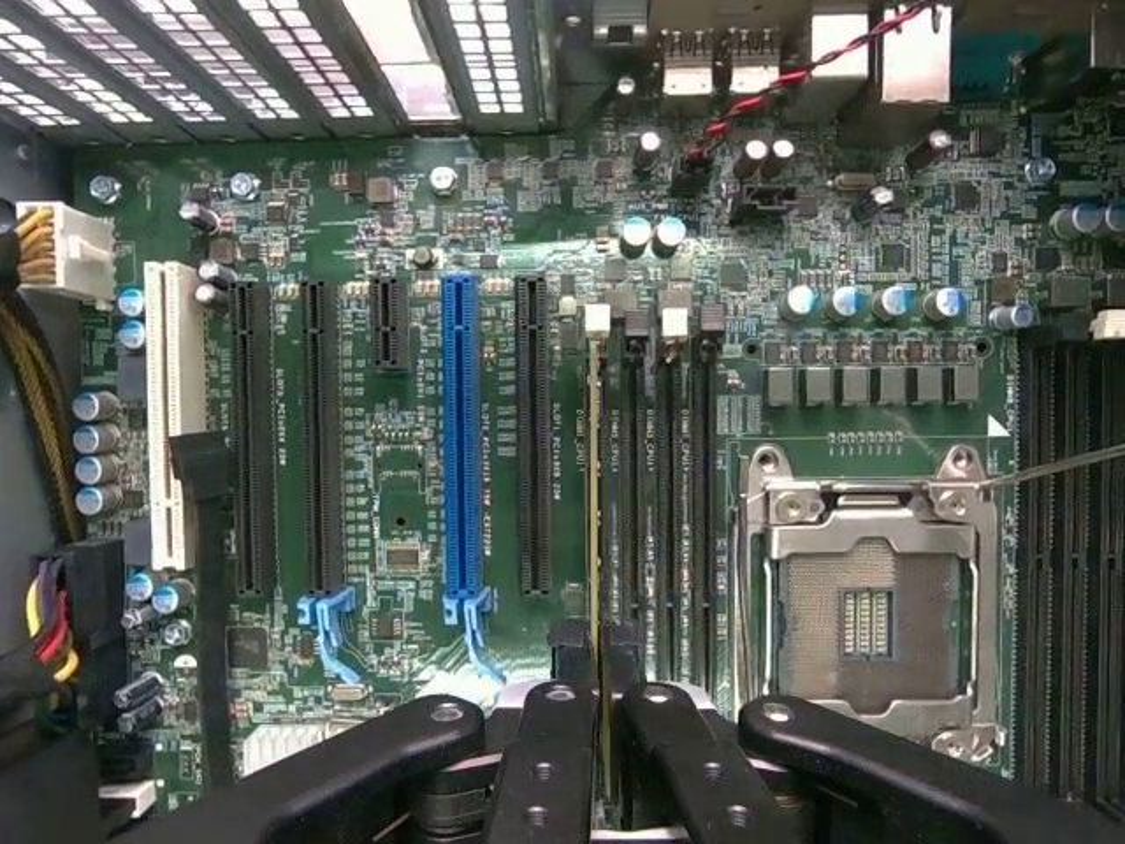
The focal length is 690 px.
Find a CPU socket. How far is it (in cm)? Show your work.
Location: (872, 575)
Edges: (738, 599), (997, 603)
Size in pixels = √((997 - 738)² + (603 - 599)²) = 259 px
Physical size ≈ 7.5 cm
Distance from the camera = focal length × physical size / size in pixels = 690 × 7.5 / 259 = 20.0 cm
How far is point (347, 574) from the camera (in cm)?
20.4
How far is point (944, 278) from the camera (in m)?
0.198
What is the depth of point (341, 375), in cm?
20.3
